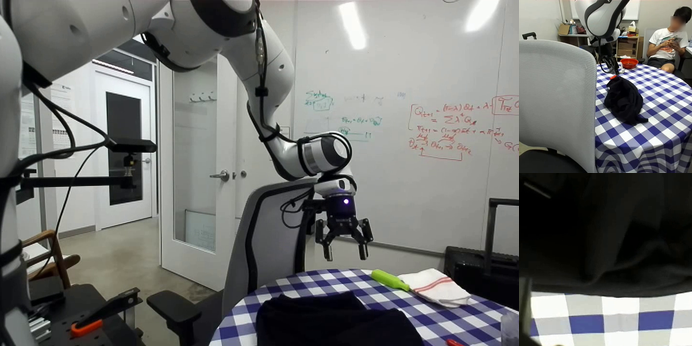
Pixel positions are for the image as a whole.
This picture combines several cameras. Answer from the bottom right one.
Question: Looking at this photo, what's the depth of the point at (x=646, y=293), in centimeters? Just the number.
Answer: 30.4

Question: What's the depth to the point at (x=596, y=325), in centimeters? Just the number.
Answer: 49.0

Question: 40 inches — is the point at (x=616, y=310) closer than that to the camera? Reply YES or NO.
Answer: YES

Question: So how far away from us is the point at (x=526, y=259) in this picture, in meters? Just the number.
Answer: 0.238

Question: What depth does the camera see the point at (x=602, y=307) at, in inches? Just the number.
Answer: 18.3

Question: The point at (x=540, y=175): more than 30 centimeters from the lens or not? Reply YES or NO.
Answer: NO

